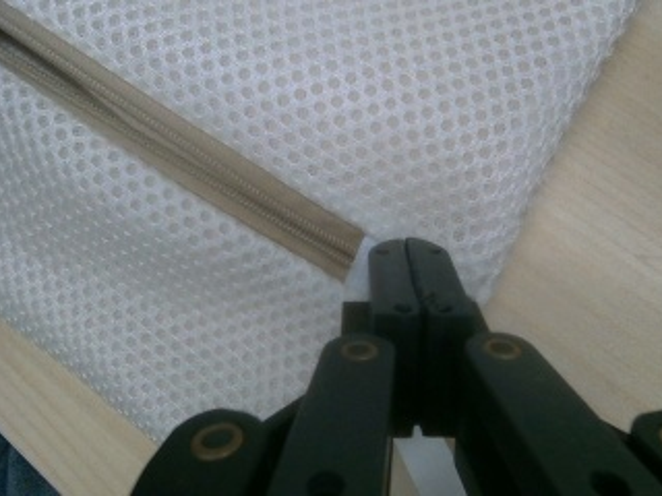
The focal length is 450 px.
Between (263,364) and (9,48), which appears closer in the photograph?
(263,364)

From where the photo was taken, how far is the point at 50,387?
0.438ft

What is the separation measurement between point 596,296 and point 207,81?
4.34 inches

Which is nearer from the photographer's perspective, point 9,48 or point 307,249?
point 307,249

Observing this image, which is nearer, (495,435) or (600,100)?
(495,435)

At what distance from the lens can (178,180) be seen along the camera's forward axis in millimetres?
105

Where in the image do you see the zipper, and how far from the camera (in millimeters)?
(164,141), 108 millimeters

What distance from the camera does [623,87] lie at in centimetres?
10.6

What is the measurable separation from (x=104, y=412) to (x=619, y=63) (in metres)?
0.165

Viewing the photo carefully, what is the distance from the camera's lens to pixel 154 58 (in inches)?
4.73

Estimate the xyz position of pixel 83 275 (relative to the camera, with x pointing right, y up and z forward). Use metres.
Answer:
(-0.058, -0.007, 0.111)

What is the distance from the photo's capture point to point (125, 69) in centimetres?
11.8

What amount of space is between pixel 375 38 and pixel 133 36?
6.6 cm

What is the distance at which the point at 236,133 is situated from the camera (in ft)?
0.343

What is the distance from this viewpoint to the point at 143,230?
10.4cm

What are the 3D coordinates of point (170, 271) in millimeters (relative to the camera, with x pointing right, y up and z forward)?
(-36, -5, 104)

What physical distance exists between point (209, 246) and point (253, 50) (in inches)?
2.22

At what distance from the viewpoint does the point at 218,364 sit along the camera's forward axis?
10.1 centimetres
